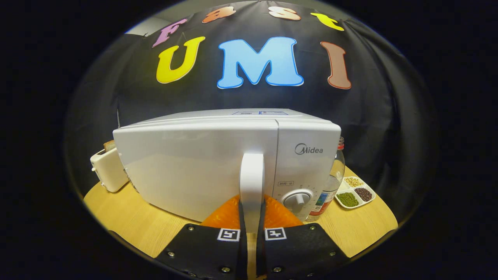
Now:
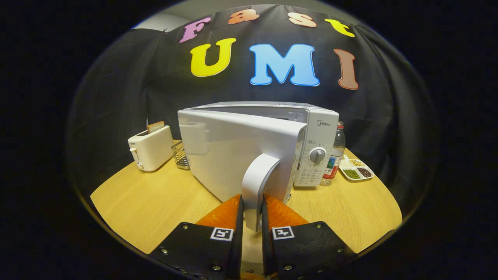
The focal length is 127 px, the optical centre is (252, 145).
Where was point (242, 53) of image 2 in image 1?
[211, 52]
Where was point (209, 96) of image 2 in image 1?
[172, 105]
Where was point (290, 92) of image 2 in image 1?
[265, 95]
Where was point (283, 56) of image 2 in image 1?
[257, 51]
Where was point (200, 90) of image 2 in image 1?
[164, 98]
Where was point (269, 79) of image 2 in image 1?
[239, 80]
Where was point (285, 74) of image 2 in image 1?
[259, 73]
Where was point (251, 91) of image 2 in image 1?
[217, 97]
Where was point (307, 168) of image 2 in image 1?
hidden
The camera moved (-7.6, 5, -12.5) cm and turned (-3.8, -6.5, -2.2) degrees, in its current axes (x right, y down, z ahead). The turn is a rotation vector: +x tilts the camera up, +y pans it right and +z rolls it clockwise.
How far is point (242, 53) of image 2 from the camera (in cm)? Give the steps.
In image 1: (211, 52)
Lens distortion: too large to triangulate
Depth by eye ≈ 51.9 cm
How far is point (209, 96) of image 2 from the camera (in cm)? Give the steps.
In image 1: (172, 105)
Lens distortion: too large to triangulate
Depth by eye ≈ 66.1 cm
